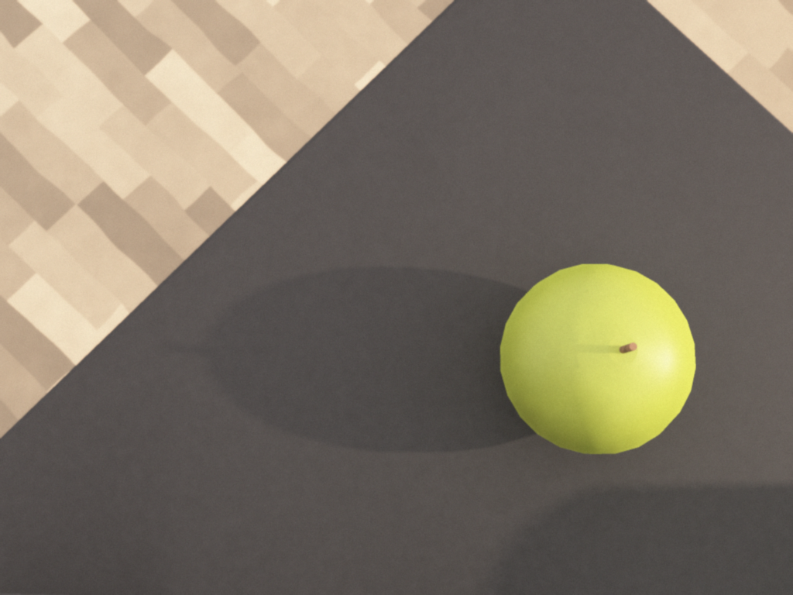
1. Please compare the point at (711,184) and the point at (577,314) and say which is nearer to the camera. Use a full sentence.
Between the point at (577,314) and the point at (711,184), the nearer to the camera turns out to be the point at (577,314).
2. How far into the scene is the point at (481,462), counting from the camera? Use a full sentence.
The scene depth at the point at (481,462) is 33.9 cm.
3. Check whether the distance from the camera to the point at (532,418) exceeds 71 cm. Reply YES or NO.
NO
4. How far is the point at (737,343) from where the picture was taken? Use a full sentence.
The range from the camera to the point at (737,343) is 35.3 cm.
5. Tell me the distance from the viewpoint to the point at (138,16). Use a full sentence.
Measured from the camera, the point at (138,16) is 118.1 cm away.
